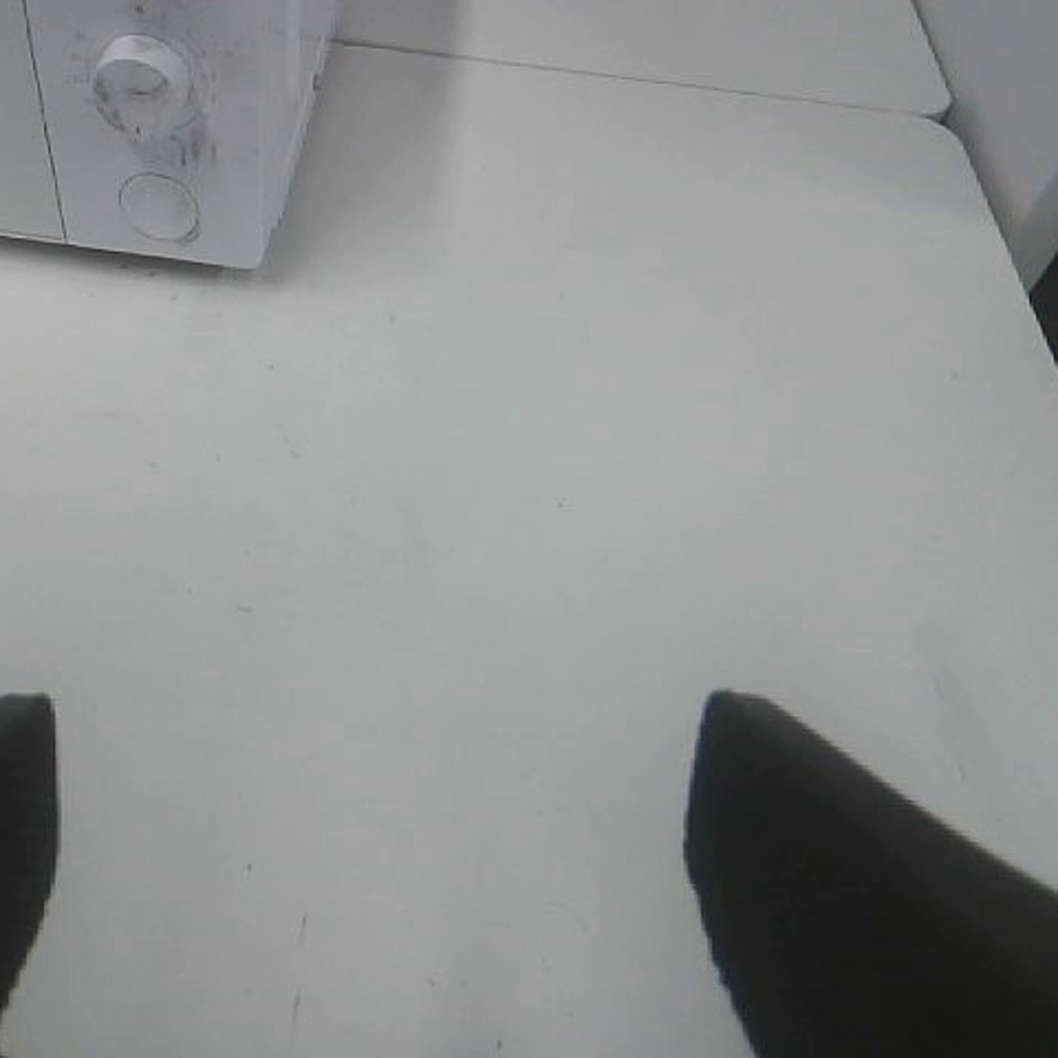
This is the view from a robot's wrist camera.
The physical width of the round button at (162, 208) comes out to 34 millimetres.
From the viewpoint of this photo, the microwave is 445 millimetres away.
